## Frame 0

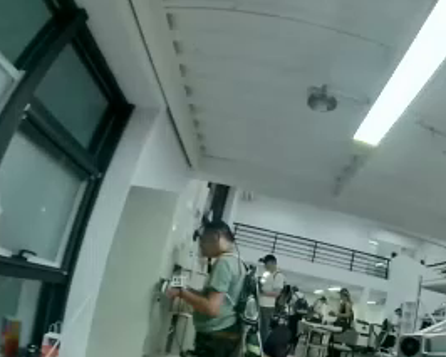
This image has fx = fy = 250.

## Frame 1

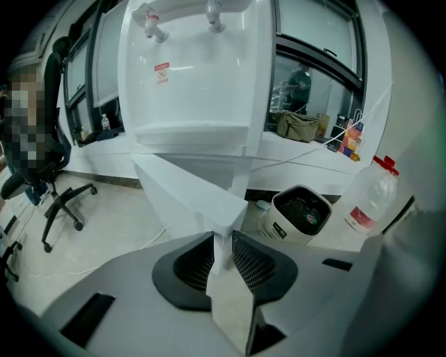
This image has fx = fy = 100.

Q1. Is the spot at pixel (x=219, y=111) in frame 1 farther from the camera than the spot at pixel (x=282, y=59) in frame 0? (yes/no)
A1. no

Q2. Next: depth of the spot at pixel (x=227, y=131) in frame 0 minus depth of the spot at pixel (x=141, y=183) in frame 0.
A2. 73 centimetres

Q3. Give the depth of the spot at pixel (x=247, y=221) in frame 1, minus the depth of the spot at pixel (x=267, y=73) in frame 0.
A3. -154 centimetres

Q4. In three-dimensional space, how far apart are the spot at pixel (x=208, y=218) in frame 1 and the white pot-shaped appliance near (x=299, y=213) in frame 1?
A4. 47 centimetres

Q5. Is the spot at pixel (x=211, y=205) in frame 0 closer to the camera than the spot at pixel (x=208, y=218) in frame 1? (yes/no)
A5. no

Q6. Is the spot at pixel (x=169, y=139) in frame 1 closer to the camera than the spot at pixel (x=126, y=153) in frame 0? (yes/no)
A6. yes

